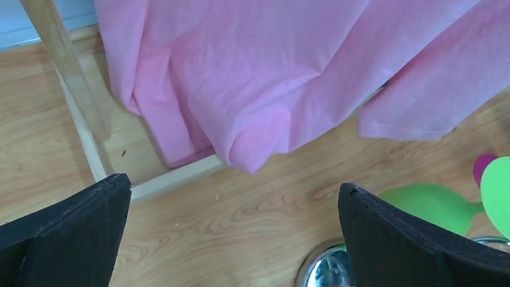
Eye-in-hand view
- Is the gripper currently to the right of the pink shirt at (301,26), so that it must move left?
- no
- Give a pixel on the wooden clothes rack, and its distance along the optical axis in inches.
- (42,17), 8.7 inches
